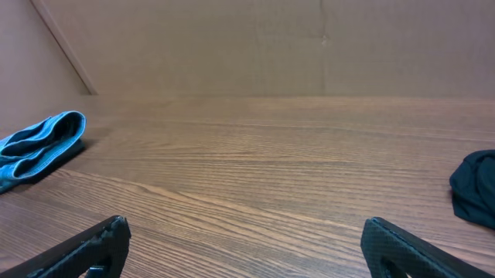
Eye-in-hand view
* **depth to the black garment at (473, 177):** 0.28m.
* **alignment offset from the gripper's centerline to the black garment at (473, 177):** Right by 0.26m, down by 0.09m.
